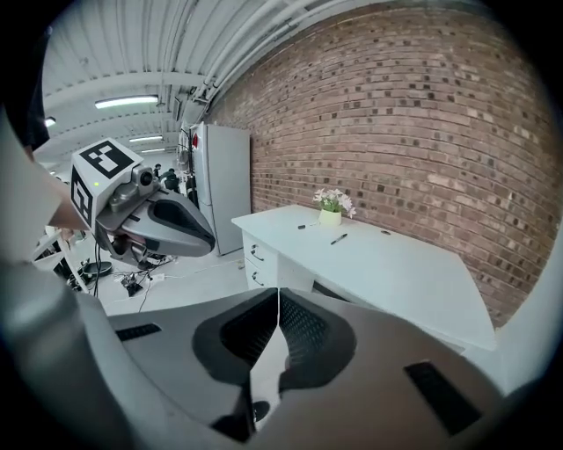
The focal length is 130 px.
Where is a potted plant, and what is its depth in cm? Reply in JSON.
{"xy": [332, 202], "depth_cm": 69.9}
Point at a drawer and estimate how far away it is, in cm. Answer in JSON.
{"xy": [259, 253], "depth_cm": 74.6}
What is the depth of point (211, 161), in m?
1.21
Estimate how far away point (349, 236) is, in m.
0.61
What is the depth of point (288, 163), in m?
1.18
